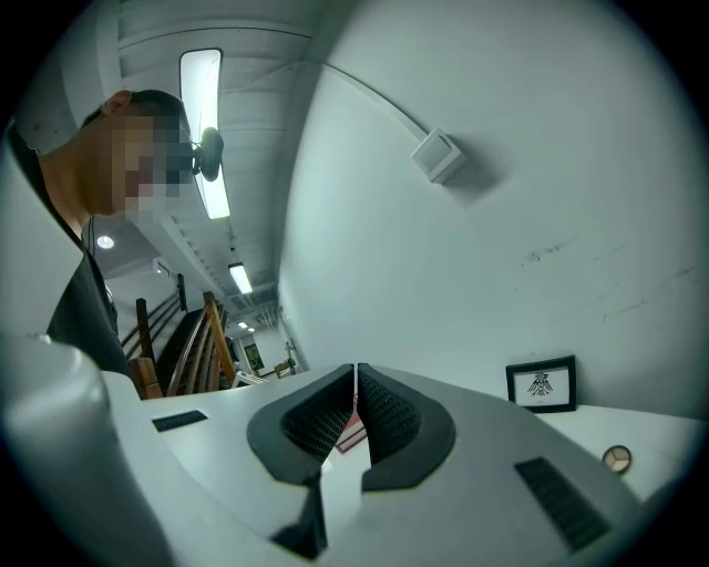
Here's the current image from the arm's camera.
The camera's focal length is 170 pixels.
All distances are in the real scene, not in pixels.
How far apart, point to point, are point <269, 292> and point <208, 359>? Round it. 2.3 m
Looking at this photo, what's the depth of point <373, 328>? Round it. 0.7 m
For this image, is the camera closer to point <207, 267> or not, when compared with point <363, 212>? no
Quick one: depth of point <269, 292>? Round it. 3.7 m
What depth does the camera see point <266, 266> at? Round it. 3.0 m
Kindly provide the distance between point <373, 328> and point <266, 266>. Round it. 2.9 m
how far away is point <382, 261> from the camera in this shot
Round it. 0.6 m
